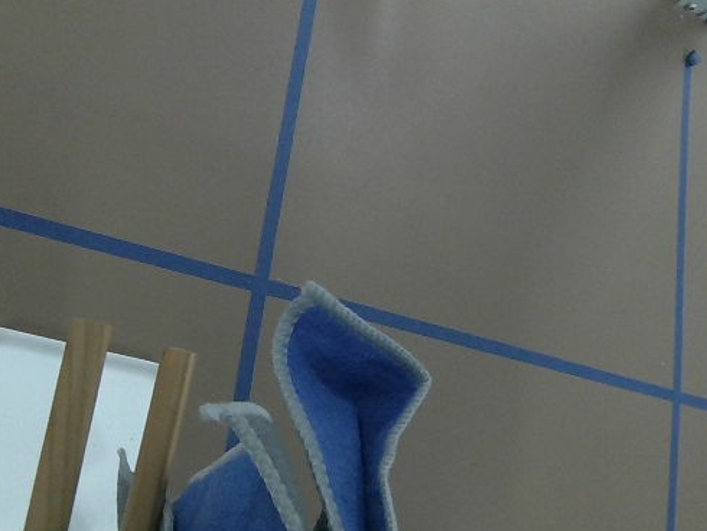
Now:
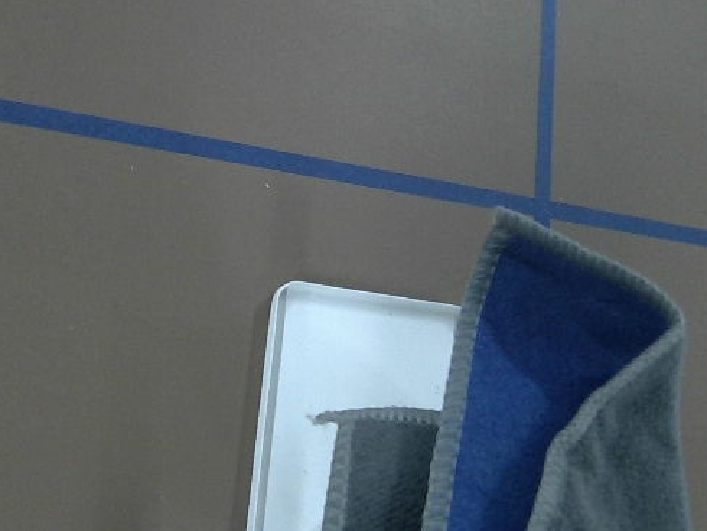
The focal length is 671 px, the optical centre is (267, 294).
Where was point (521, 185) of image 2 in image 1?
[243, 263]
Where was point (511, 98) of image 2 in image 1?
[242, 185]
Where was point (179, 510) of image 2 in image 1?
out of view
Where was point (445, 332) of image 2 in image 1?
[146, 385]
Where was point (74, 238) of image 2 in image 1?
out of view
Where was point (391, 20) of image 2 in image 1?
[135, 105]
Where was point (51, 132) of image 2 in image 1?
out of view
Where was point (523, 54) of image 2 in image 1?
[258, 148]
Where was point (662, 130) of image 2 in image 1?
[382, 227]
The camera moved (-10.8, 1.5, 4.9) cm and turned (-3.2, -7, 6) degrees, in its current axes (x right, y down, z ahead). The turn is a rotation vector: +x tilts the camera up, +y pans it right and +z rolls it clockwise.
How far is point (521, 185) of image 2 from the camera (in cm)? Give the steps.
Same point in image 1: (243, 263)
Lens distortion: small
Without the rotation = (243, 263) rotated by (3.2, 7, -6) degrees = (320, 224)
Disparity in x = 320 - 521 = -201 px
Pixels from centre = 320 - 267 = 53 px
Depth = (focal length * move right - pixels from centre * move ahead) / disparity = (671 * (-10.8) - 53 * 4.9) / (-201) = (-7246.8 - 259.7) / (-201) = -7506.5 / (-201) = 37.3 cm
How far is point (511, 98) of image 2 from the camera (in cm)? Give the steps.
Same point in image 1: (242, 185)
Lens distortion: small
Without the rotation = (242, 185) rotated by (3.2, 7, -6) degrees = (311, 145)
Disparity in x = 311 - 511 = -200 px
Pixels from centre = 311 - 267 = 44 px
Depth = (focal length * move right - pixels from centre * move ahead) / disparity = (671 * (-10.8) - 44 * 4.9) / (-200) = (-7246.8 - 215.6) / (-200) = -7462.4 / (-200) = 37.3 cm
